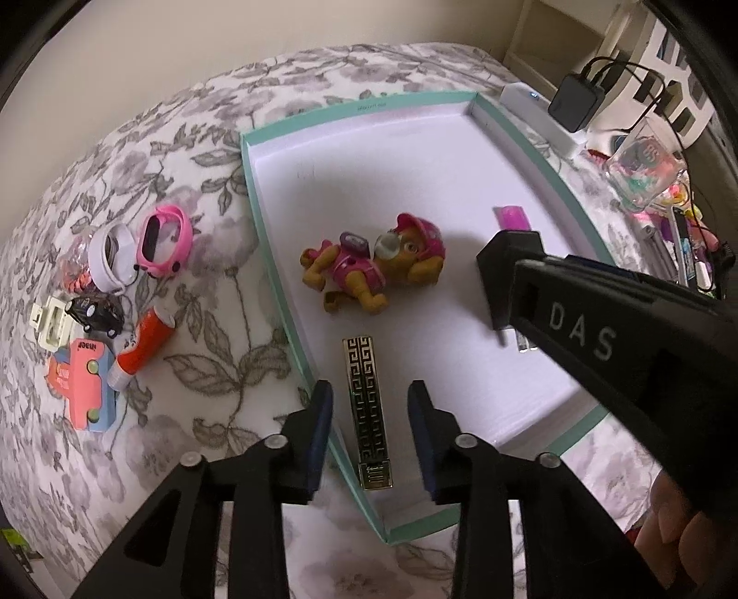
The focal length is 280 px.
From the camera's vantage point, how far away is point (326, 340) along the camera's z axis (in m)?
0.163

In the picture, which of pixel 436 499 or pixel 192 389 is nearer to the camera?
pixel 436 499

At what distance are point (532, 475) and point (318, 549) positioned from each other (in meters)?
0.142

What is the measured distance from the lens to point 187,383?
156 mm

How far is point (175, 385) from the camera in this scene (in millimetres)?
155

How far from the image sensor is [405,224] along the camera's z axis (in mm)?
146

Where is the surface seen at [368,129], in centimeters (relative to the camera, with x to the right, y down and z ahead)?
(0.1, -16.6, 21.3)

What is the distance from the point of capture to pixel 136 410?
148 mm

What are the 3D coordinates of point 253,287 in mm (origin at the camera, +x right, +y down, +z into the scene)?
(-74, -19, 174)

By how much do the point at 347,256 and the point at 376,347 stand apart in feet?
0.176

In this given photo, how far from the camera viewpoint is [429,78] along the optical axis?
0.825 feet

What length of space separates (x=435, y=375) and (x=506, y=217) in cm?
12.8

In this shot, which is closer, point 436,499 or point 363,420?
point 436,499

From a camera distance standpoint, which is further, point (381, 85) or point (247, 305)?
point (381, 85)

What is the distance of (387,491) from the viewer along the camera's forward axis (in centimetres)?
14.0

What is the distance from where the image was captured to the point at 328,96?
23.3 cm

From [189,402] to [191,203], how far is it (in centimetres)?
16.1

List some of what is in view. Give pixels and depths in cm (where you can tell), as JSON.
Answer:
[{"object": "orange glue stick", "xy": [143, 350], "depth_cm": 14.4}, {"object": "toy car", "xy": [95, 316]}, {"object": "teal-rimmed white tray", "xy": [272, 258]}, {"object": "black plug adapter", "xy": [576, 103]}, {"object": "white band", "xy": [111, 256]}, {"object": "pink watch", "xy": [164, 240], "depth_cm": 18.4}]
